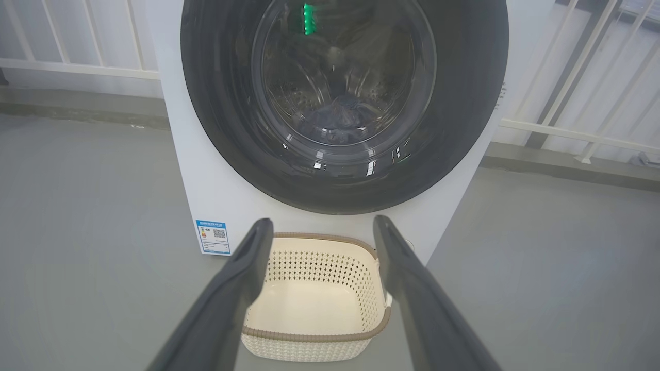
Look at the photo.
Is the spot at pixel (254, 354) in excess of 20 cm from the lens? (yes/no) yes
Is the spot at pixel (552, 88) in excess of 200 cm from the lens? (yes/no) no
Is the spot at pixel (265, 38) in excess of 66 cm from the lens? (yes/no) no
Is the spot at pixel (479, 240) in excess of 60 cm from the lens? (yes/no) yes
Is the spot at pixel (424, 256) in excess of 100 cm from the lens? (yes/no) no
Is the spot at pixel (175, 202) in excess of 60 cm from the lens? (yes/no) yes
